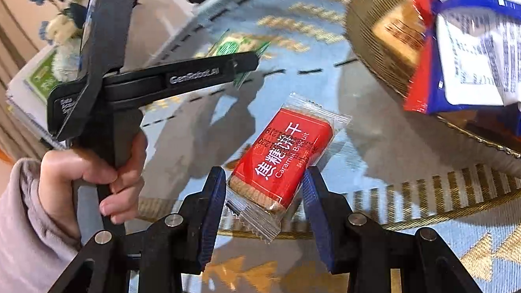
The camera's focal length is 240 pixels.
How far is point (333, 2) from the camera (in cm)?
26.0
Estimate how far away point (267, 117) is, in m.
0.243
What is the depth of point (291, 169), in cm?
11.9
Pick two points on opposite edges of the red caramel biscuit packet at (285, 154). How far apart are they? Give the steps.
Real span ~ 7.9 cm
Endpoints: (243, 222), (317, 105)
Span in pixels = sqrt((317 - 243)**2 + (222 - 105)**2) = 138 px
